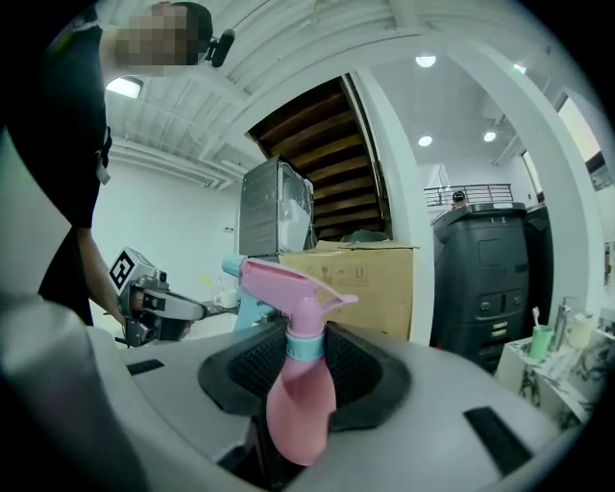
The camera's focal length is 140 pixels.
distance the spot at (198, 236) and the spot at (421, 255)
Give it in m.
2.75 meters.
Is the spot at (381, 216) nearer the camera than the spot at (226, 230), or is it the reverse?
The spot at (381, 216).
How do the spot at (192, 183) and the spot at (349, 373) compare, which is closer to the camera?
The spot at (349, 373).
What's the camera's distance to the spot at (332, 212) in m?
2.27 meters.
